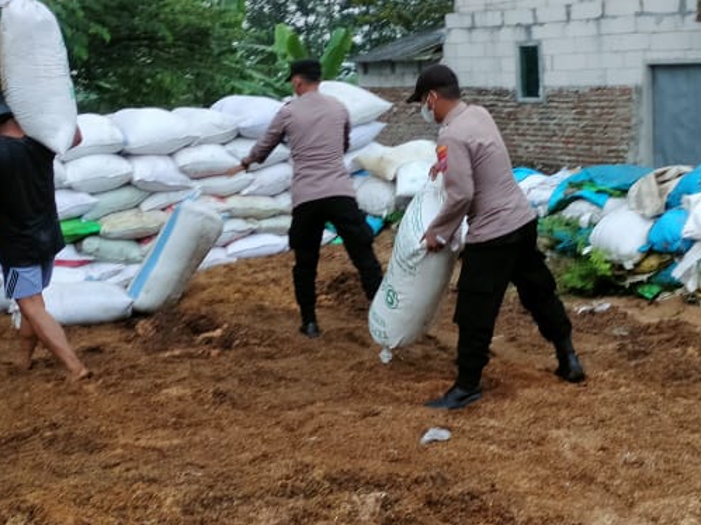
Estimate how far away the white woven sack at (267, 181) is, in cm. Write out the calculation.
Edges: (242, 192), (290, 185)
Actual size ~ 35.4 cm
Apparent size = sqrt((290 - 242)**2 + (192 - 185)**2) = 49 px
Focal length ~ 1070 px
Depth = focal length * actual size / apparent size = 1070 * 35.4 / 49 = 773.0 cm
